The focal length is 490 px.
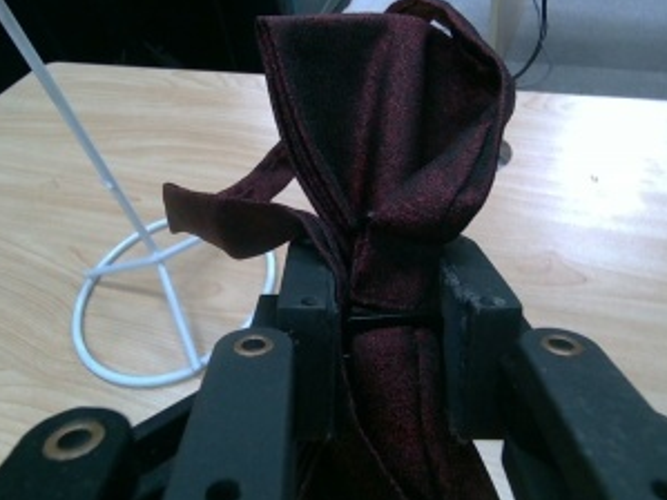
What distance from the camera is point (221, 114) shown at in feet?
1.474

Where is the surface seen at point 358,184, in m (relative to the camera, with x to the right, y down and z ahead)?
(0.005, -0.013, 0.095)

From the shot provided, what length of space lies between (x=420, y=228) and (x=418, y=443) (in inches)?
1.48

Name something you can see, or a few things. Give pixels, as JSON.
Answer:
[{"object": "dark red bow tie", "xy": [393, 135]}]

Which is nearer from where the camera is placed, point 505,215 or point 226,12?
point 505,215

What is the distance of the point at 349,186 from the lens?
0.312 feet

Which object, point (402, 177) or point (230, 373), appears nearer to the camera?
point (230, 373)

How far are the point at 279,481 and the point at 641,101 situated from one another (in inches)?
16.34

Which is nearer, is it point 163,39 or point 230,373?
point 230,373

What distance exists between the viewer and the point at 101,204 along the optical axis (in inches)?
15.60

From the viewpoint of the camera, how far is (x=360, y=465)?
8.5 centimetres

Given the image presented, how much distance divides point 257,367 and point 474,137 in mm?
58

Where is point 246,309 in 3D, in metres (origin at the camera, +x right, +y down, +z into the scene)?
(-0.054, 0.036, 0.301)

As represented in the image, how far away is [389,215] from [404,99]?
23 millimetres

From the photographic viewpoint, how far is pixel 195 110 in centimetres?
46.4

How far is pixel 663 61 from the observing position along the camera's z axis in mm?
1505

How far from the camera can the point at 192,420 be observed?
0.057 metres

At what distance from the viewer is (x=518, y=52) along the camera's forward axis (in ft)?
5.312
